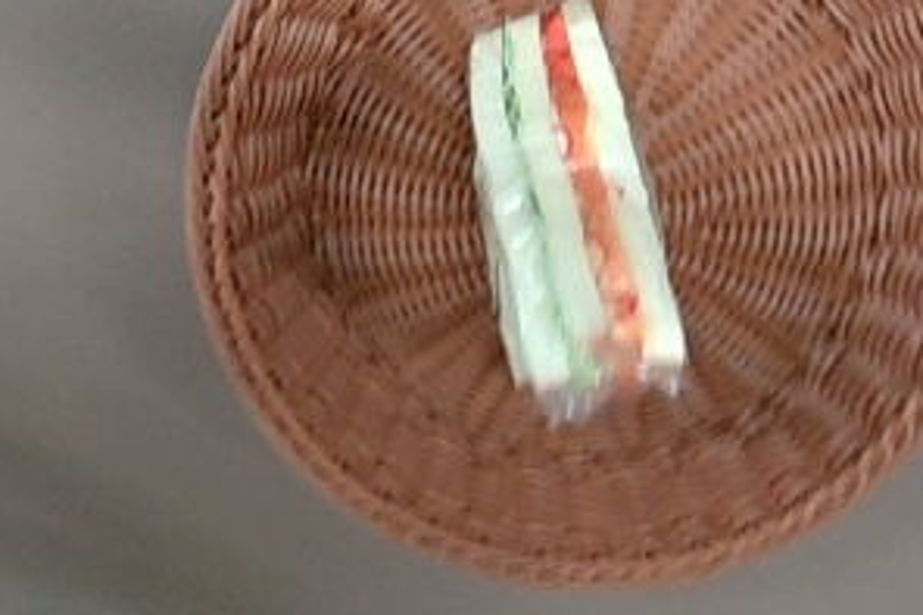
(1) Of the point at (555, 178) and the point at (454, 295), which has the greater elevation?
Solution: the point at (555, 178)
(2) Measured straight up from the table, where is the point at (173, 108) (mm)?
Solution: around 0 millimetres
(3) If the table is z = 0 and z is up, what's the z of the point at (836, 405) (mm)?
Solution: around 34 millimetres
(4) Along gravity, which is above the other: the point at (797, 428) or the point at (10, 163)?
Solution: the point at (797, 428)
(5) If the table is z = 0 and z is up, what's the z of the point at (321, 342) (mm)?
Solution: around 26 millimetres
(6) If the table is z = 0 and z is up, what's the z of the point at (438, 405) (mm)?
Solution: around 16 millimetres
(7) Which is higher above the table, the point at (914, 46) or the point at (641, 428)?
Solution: the point at (914, 46)
